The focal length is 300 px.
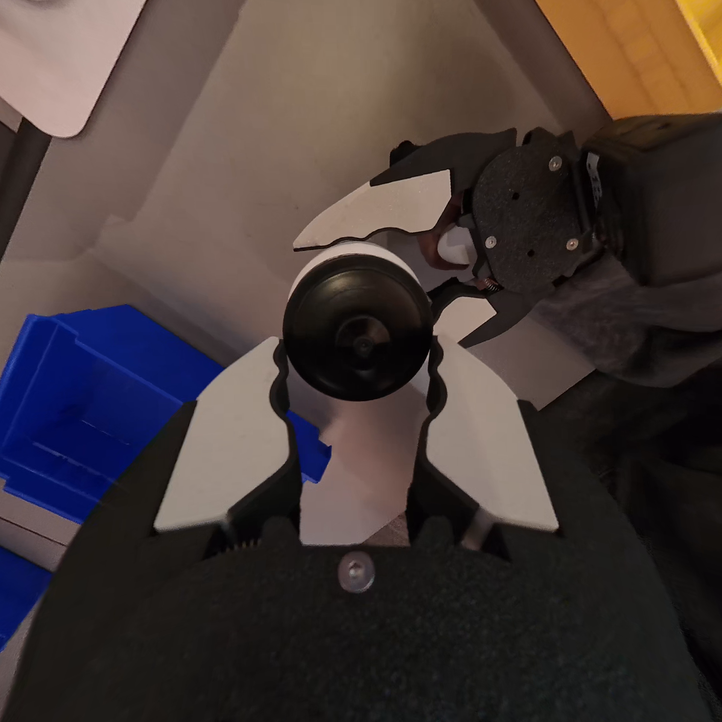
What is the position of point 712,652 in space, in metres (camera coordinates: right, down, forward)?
(0.350, 0.291, 0.302)

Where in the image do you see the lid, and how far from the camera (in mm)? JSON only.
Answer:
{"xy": [357, 332], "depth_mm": 122}

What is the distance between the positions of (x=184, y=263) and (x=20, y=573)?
2.084 ft

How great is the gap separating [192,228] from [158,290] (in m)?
0.08

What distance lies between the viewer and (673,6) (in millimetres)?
170

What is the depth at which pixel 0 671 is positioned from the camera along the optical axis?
0.68 m

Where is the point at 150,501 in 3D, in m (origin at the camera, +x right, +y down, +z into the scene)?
(-0.044, 0.029, 0.063)

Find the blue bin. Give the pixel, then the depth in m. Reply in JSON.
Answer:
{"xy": [78, 410], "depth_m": 0.387}

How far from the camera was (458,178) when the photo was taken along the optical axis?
0.502ft

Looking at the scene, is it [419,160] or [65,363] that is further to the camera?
[65,363]

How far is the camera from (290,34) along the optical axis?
0.25 meters

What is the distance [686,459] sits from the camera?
1.198 ft

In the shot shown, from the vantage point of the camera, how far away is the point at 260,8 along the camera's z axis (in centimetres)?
24.0

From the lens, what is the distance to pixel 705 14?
242 mm

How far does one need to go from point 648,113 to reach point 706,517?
40.2 cm

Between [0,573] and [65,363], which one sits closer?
[65,363]

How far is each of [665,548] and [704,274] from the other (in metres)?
0.44

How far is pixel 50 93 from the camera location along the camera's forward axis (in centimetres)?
25.8

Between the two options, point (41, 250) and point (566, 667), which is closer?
point (566, 667)
